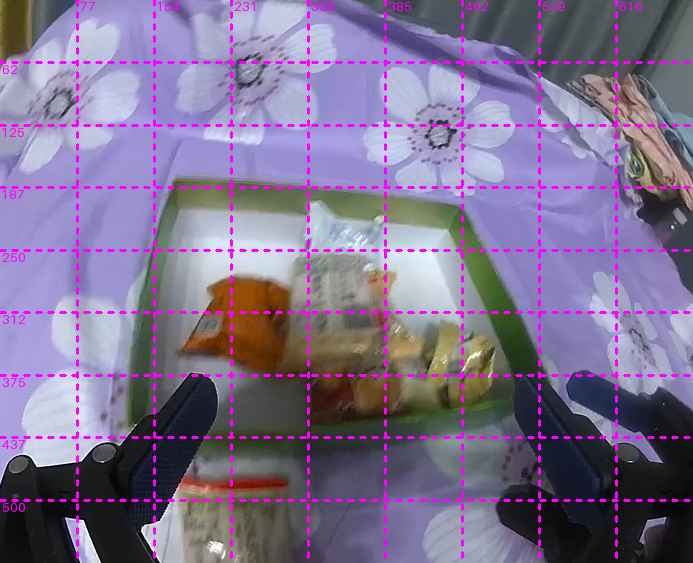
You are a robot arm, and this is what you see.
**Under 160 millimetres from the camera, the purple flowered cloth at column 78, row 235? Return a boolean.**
False

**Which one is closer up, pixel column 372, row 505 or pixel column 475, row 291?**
Pixel column 372, row 505.

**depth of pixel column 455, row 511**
Roughly 214 millimetres.

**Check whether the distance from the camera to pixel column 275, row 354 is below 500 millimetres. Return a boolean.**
True

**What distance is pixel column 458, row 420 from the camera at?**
Roughly 217 millimetres.

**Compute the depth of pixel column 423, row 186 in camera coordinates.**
Roughly 480 millimetres.

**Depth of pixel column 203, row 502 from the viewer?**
Roughly 177 millimetres.

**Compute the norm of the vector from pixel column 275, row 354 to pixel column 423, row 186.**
Roughly 351 millimetres.

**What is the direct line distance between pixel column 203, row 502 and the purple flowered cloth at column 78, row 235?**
Roughly 258 millimetres.

